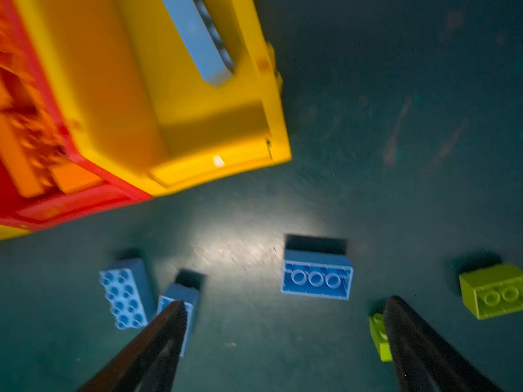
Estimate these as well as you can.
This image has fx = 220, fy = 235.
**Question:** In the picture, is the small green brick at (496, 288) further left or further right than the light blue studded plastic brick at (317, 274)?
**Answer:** right

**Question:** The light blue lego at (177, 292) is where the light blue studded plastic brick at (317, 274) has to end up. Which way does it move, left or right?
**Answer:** left

